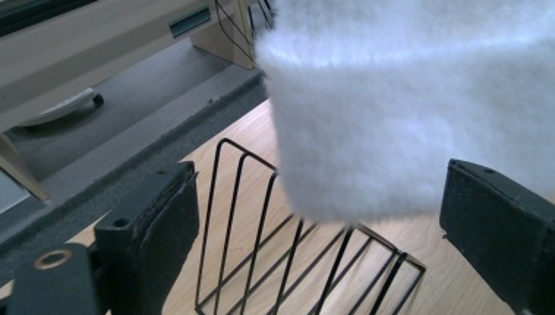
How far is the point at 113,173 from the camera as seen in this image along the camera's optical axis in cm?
133.9

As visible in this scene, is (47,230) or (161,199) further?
(47,230)

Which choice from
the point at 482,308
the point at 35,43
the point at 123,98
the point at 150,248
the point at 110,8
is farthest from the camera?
the point at 123,98

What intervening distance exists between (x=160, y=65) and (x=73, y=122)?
0.578m

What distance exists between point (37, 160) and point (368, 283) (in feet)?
5.399

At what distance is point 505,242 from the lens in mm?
72

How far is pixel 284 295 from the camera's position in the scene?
0.332m

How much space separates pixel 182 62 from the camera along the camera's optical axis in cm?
190.9

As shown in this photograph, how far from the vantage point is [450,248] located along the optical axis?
13.52 inches

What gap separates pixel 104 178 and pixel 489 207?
1468 millimetres

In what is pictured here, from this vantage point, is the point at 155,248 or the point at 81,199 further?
the point at 81,199

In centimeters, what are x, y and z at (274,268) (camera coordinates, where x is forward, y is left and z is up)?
(35.6, 0.3, -12.5)

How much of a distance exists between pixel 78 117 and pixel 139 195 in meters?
1.876

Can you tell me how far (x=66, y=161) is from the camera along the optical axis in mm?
1432

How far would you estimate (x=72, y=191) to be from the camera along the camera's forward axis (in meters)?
1.300

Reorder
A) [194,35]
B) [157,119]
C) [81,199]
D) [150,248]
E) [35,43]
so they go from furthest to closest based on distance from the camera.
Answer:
[194,35], [157,119], [81,199], [35,43], [150,248]

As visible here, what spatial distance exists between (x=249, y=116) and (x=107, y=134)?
1.240 metres

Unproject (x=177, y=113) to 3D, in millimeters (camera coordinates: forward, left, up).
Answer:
(1568, 485, 215)

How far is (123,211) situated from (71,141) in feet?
5.698

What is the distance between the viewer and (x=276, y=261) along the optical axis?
1.176ft

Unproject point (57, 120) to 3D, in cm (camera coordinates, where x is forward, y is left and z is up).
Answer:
(166.1, 113.2, 18.9)

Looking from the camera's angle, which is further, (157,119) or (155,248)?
(157,119)

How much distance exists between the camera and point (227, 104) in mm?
1572
